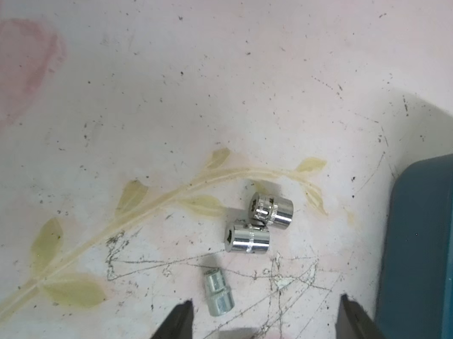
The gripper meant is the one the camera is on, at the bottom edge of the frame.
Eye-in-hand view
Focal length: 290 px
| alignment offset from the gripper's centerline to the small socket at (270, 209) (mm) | 3 to the right; 25 down |
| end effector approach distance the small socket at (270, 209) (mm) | 91 |
